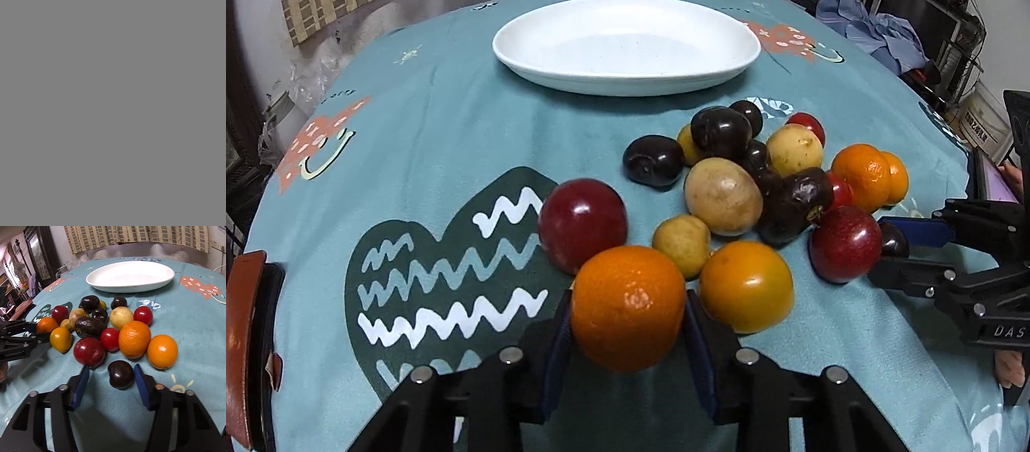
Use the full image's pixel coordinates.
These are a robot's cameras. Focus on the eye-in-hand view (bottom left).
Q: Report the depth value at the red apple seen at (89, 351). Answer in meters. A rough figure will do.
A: Its depth is about 0.12 m.
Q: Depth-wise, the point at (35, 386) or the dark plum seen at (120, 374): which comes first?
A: Looks like the dark plum seen at (120, 374).
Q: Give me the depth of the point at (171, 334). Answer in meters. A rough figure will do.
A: Estimated at 0.14 m.
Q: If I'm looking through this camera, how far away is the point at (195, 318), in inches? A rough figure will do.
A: About 6 in from the camera.
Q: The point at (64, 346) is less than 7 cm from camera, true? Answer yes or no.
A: no
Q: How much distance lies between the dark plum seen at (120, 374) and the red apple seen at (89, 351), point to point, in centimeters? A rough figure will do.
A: My estimate is 4 cm.
